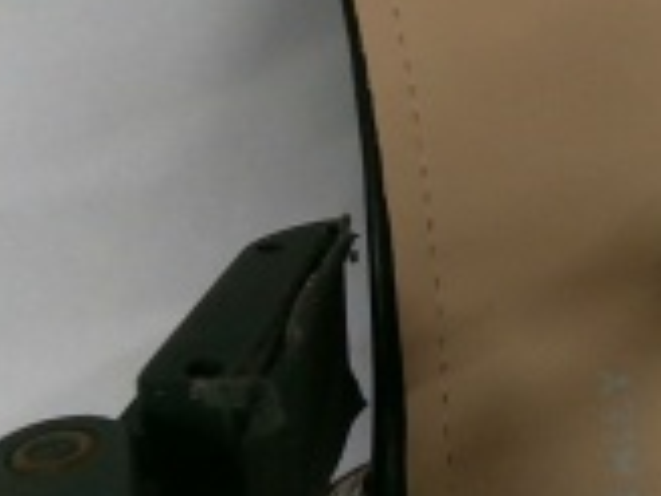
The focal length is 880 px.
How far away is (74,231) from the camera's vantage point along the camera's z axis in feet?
0.45

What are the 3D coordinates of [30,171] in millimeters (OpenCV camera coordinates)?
(-41, -11, 135)

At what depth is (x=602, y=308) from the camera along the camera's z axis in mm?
99

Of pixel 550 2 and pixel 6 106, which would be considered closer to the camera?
pixel 550 2

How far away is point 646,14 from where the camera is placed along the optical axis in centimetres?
10.1

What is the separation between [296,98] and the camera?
0.424 feet

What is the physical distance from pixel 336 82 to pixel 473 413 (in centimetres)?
5.6

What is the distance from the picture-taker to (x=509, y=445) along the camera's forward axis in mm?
98

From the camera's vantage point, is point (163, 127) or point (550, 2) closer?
point (550, 2)

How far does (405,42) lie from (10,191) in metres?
0.06

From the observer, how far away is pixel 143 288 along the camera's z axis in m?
0.14

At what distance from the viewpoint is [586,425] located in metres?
0.10

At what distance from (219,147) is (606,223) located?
0.06 metres

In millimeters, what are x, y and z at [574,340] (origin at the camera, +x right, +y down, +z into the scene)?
(28, 11, 99)

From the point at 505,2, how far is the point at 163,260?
2.52 inches

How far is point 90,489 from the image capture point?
0.07 meters

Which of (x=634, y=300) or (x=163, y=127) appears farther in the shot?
(x=163, y=127)

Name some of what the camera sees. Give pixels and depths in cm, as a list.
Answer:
- tan insole [590, 167]: 10.1 cm
